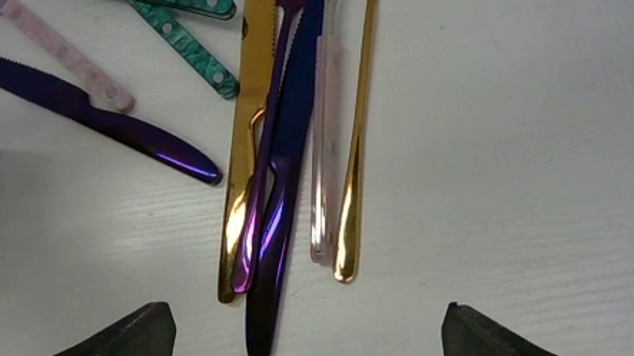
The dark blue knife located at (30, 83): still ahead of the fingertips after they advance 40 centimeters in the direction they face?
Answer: No.
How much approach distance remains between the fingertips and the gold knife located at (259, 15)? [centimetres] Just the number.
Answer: 21
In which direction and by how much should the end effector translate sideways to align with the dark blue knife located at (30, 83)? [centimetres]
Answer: left: 16
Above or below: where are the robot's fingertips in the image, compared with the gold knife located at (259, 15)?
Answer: Below.
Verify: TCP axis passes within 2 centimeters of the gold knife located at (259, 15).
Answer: No.
